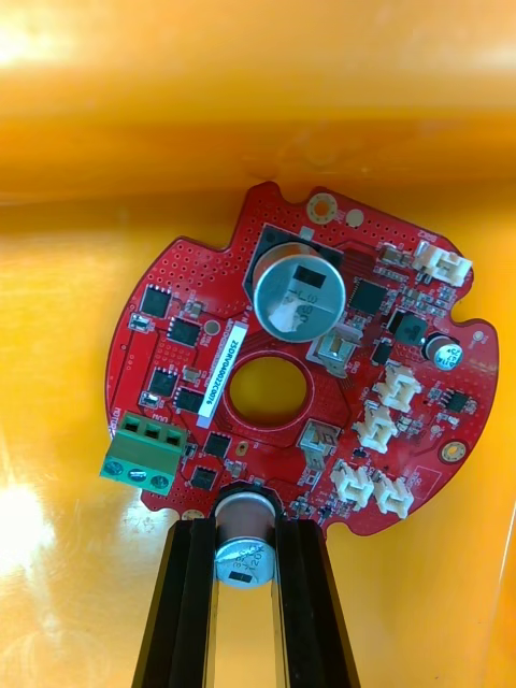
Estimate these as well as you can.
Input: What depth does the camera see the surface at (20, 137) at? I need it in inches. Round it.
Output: Around 3 in
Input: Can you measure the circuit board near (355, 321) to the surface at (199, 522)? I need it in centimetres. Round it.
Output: Around 6 cm
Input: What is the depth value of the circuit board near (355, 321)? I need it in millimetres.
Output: Around 107 mm
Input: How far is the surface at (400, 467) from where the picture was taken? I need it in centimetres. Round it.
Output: Around 12 cm
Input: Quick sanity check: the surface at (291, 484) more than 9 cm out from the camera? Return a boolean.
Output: True
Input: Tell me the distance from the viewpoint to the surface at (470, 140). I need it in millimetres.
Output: Around 101 mm
